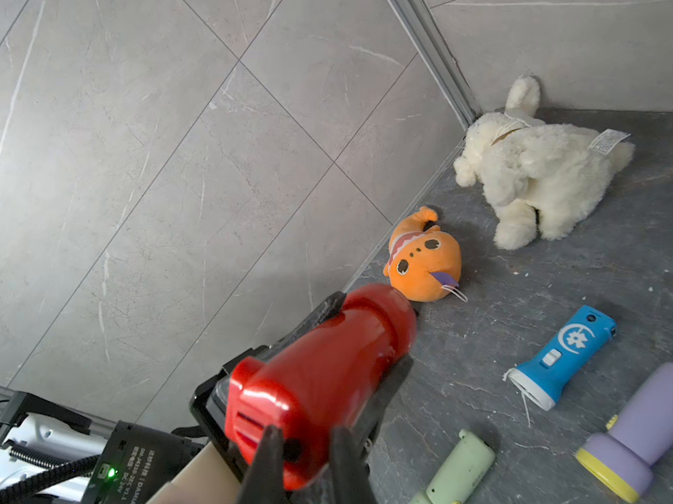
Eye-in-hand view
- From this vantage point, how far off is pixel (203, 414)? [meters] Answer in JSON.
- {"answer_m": 0.169}
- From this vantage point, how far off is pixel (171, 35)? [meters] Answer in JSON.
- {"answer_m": 0.500}
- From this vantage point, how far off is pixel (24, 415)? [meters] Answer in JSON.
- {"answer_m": 0.298}
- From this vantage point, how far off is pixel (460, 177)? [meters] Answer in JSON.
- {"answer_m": 0.595}
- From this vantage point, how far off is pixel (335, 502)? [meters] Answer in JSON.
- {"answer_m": 0.068}
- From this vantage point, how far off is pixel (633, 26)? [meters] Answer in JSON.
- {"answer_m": 0.421}
